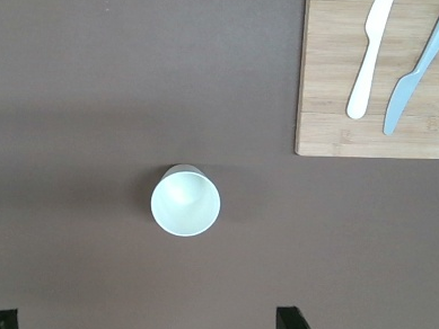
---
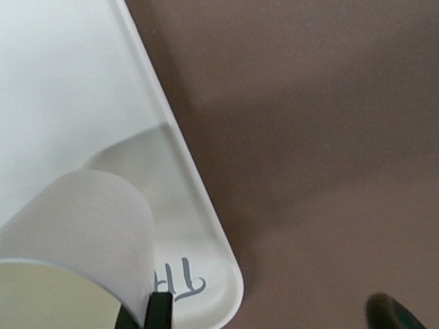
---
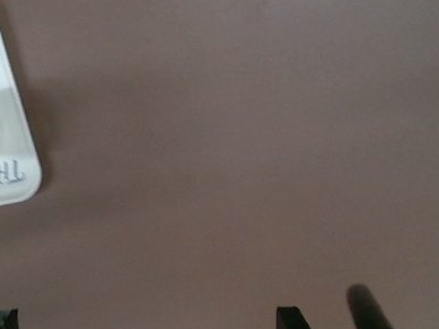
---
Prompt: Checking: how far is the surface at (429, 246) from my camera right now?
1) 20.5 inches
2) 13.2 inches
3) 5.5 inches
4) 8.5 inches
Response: 1)

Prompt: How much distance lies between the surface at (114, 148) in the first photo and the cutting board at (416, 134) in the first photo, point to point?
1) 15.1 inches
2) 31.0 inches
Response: 1)

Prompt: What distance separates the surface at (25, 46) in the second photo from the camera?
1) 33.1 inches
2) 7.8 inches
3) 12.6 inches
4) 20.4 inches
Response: 2)

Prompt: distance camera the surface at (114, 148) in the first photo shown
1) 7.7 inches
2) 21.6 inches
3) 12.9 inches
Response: 2)

